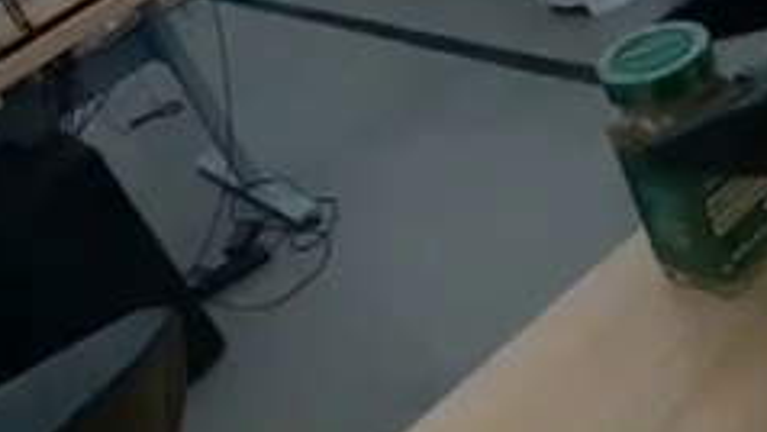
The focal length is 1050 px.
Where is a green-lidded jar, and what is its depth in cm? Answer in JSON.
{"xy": [710, 211], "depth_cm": 41.2}
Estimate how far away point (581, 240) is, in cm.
213.1
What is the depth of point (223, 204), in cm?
293.0
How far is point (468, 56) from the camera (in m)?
3.10
